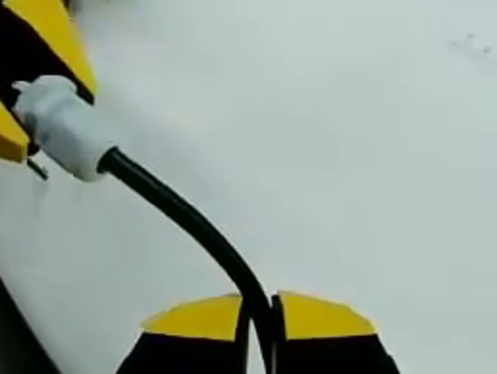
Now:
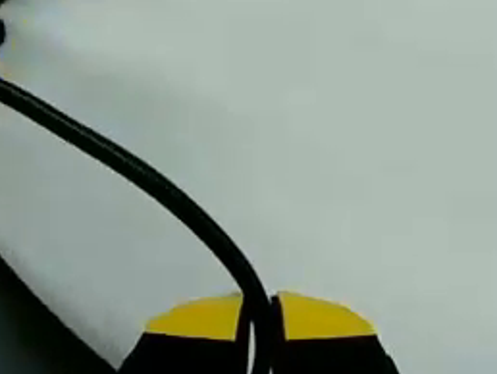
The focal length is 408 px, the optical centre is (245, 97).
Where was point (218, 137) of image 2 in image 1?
[267, 242]
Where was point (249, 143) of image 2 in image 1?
[297, 256]
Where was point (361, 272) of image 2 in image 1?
out of view
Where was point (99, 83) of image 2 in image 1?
[150, 146]
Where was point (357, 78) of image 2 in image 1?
[408, 214]
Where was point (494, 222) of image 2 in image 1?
out of view
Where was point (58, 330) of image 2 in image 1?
out of view
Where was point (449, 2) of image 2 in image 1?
out of view
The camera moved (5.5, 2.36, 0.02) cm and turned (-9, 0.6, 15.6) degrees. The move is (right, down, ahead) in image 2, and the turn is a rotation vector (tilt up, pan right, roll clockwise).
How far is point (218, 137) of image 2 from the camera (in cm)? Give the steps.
In image 1: (267, 242)
Lens distortion: too large to triangulate
Estimated depth ≈ 30.1 cm
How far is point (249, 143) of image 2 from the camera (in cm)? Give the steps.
In image 1: (297, 256)
Lens distortion: too large to triangulate
Estimated depth ≈ 29.2 cm
